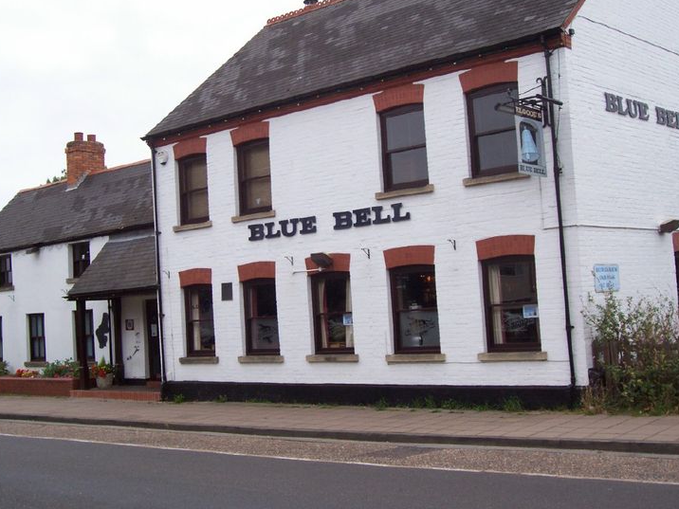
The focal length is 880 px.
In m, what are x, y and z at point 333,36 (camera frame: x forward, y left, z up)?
(19.80, 0.14, 4.93)

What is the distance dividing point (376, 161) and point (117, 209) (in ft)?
39.5

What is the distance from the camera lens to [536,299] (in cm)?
1495

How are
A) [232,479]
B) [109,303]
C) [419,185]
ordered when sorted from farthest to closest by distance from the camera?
[109,303] > [419,185] > [232,479]

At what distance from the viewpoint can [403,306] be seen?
55.0 feet

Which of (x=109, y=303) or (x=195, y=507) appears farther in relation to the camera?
(x=109, y=303)

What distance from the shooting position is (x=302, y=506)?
8.78 m

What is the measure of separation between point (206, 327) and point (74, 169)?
40.6ft

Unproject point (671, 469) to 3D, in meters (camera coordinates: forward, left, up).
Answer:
(9.61, -3.62, -2.35)

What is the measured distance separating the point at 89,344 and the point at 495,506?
19842mm

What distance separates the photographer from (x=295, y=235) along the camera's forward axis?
718 inches

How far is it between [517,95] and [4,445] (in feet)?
35.0

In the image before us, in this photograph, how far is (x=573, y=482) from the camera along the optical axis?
9.24m

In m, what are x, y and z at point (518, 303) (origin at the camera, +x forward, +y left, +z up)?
(15.20, -3.09, -0.85)

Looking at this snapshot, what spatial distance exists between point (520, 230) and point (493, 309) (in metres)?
1.51

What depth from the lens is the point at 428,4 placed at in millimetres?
18499

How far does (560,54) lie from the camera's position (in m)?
14.7

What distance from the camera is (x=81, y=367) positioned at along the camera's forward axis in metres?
23.9

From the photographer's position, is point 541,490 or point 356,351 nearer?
point 541,490

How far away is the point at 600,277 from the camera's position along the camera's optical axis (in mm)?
14707

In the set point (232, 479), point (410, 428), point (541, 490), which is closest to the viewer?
point (541, 490)

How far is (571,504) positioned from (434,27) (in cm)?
1135
